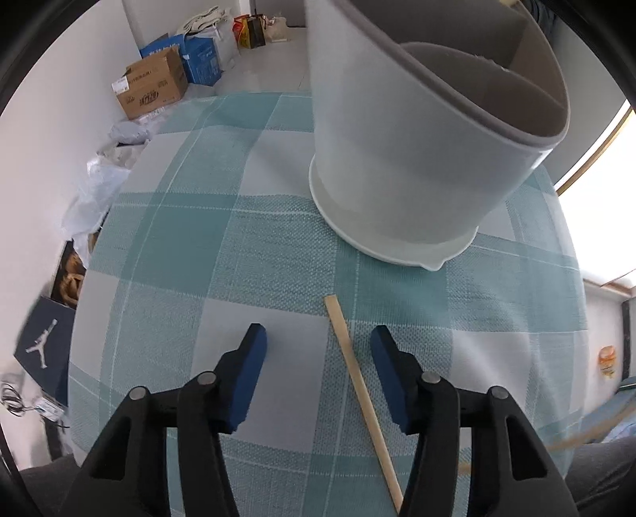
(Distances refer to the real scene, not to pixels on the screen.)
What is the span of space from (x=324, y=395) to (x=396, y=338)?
48 millimetres

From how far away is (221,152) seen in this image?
0.547 feet

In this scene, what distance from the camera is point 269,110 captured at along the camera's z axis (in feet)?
0.617

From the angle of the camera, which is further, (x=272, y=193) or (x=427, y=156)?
(x=272, y=193)

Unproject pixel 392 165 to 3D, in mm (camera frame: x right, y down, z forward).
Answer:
(25, -35, 72)

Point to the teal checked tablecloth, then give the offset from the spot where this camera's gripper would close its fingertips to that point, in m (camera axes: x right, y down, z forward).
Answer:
[179, 238], offset (-0.090, -0.056, 0.010)

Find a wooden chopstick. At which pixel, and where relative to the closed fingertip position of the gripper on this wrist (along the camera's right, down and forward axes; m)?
(355, 370), offset (0.019, 0.015, -0.015)

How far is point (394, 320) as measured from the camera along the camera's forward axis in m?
0.126

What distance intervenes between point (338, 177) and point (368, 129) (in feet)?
0.118

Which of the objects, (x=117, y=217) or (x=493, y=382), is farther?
(x=117, y=217)

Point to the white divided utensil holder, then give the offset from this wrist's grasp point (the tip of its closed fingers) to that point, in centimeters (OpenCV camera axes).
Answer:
[397, 158], offset (2.5, -7.0, -6.2)

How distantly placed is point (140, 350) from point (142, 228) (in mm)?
86

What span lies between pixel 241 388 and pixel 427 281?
4.50 inches

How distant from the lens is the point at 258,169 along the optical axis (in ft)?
0.528

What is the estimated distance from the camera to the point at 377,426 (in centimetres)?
10.5

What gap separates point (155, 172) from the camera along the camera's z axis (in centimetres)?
16.1

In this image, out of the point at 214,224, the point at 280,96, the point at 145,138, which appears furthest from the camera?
the point at 145,138

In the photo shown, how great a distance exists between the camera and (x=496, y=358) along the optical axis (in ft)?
0.383

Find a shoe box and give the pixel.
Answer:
(43, 350)

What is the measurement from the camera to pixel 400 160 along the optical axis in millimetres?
68

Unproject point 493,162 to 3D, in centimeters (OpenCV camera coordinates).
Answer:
(5.2, -3.2, 5.3)
